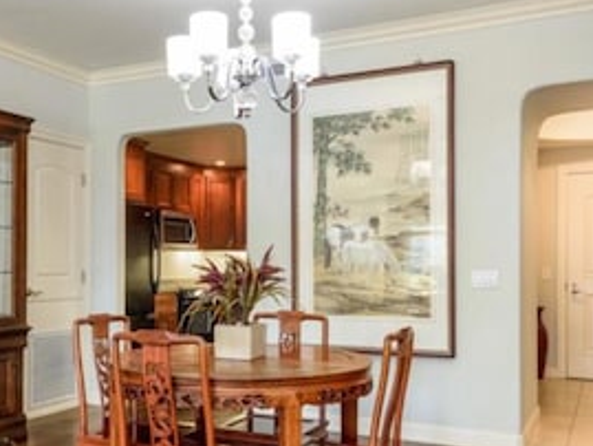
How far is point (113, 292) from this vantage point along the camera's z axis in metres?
5.89

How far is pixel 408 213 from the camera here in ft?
16.1

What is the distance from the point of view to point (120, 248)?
5922mm

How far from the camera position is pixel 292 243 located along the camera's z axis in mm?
5223

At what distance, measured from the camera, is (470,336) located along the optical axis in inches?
187

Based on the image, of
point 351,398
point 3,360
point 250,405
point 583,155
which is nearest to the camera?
point 250,405

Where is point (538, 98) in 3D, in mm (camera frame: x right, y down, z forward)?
(1528, -788, 4882)

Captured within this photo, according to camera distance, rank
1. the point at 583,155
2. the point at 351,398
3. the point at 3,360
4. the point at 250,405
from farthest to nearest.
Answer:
the point at 583,155, the point at 3,360, the point at 351,398, the point at 250,405

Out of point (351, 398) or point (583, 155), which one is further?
point (583, 155)

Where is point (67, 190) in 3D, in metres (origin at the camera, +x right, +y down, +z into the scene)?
(-1.83, -0.25, 5.68)

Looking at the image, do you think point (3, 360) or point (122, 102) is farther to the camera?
point (122, 102)

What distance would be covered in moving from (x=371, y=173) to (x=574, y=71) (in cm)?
134

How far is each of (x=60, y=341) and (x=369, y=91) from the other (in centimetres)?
300

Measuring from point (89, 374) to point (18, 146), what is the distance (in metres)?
2.12

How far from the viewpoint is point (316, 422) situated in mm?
3464

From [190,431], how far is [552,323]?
5.51 meters

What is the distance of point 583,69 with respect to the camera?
4.56 m

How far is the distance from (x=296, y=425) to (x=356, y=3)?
284 centimetres

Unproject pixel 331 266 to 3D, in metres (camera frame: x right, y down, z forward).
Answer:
(0.23, 0.30, 5.09)

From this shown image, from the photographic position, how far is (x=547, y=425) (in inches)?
215

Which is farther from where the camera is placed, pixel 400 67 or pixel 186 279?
pixel 186 279

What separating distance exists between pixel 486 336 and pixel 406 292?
0.56 metres

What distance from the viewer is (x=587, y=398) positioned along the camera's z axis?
6.58 metres
